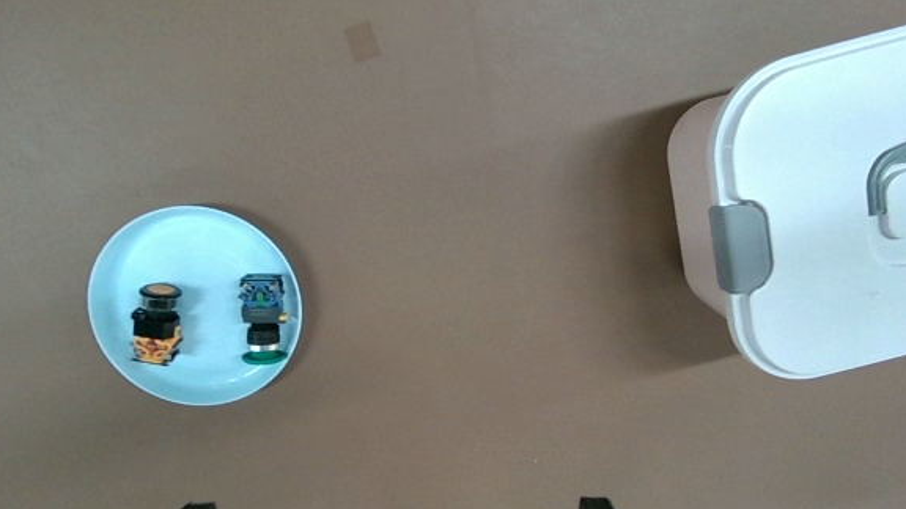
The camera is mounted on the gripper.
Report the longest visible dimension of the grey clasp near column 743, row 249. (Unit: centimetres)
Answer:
6.7 cm.
